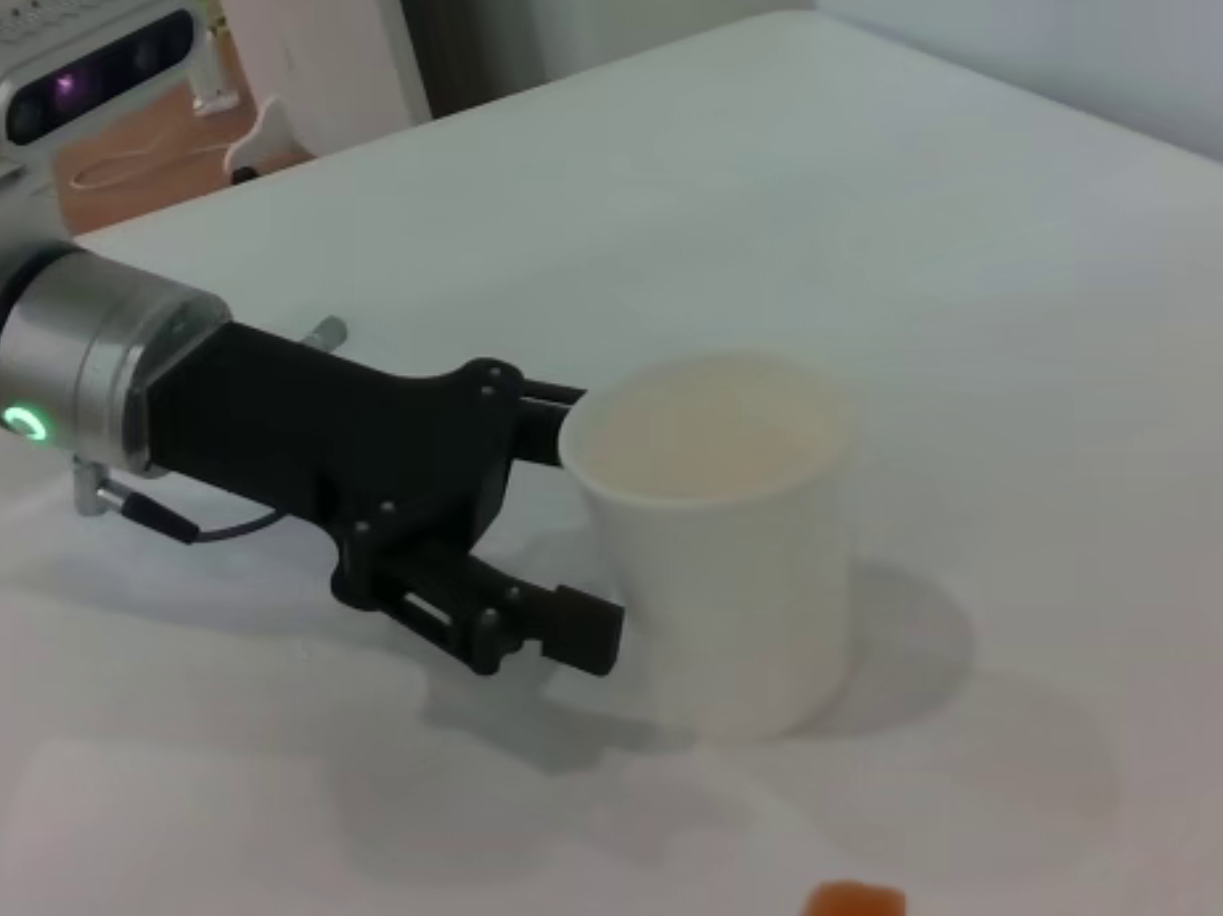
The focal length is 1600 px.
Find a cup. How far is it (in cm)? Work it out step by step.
Location: (710, 464)
Endpoints: (704, 356), (710, 737)
Apparent size = sqrt((710 - 704)^2 + (737 - 356)^2) = 381 px
Physical size: about 10.1 cm
Depth = focal length * physical size / apparent size = 1600 * 10.1 / 381 = 42.4 cm
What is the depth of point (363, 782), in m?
0.430
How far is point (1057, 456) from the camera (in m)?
0.510
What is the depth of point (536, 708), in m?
0.444
